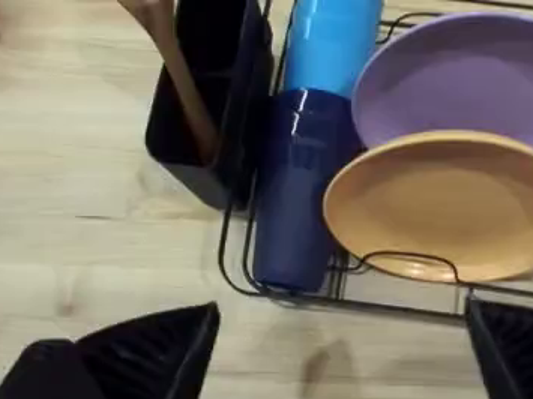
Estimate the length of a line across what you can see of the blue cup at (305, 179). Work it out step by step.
Physical span: about 15.0 cm
Opposite edges: (285, 288), (322, 92)
Span in pixels = sqrt((322 - 285)^2 + (288 - 92)^2) = 199 px
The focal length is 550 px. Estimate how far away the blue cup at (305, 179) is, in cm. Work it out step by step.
Distance = focal length * physical span / span in pixels = 550 * 15.0 / 199 = 41.5 cm
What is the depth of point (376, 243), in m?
0.431
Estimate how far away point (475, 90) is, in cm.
40.3
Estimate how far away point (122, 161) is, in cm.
50.5
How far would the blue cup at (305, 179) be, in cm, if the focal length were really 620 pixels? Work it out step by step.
Distance = focal length * physical span / span in pixels = 620 * 15.0 / 199 = 46.7 cm
